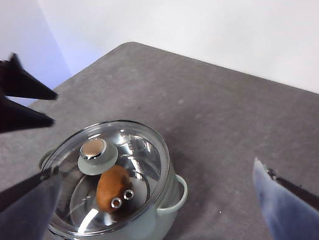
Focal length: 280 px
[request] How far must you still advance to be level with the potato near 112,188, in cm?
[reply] approx. 30.6 cm
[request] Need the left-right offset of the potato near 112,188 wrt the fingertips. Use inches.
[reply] 3.3 in left
